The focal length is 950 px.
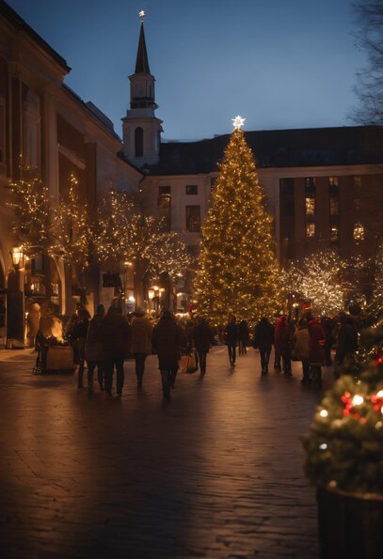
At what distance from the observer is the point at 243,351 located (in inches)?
1596

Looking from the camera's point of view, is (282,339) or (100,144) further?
(100,144)

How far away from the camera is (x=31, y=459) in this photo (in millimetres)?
10675

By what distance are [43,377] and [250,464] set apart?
46.8 ft

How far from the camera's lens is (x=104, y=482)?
30.4 feet

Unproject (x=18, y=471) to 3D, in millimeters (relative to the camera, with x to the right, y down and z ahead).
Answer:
(-1803, 1999, 9918)

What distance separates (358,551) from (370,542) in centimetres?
13

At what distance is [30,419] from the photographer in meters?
14.6

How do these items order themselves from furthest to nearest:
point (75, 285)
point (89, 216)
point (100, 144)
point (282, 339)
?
point (100, 144), point (89, 216), point (75, 285), point (282, 339)

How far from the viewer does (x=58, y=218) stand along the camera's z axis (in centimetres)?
3953

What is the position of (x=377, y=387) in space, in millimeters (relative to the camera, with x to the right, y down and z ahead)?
(1206, 700, 6162)

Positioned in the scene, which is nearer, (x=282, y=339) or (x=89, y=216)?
(x=282, y=339)

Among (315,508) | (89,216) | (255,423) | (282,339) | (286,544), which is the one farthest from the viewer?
(89,216)

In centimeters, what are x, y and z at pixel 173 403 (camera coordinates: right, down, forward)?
(-32, 226, 1730)

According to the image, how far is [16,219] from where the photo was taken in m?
37.5

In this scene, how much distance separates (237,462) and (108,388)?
8.68m

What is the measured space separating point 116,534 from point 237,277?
40.0m

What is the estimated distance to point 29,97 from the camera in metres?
39.1

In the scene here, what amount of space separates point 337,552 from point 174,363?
12.9m

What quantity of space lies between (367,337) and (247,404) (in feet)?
25.5

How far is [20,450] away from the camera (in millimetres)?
11402

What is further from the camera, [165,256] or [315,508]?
[165,256]

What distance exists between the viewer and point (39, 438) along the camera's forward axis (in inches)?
490
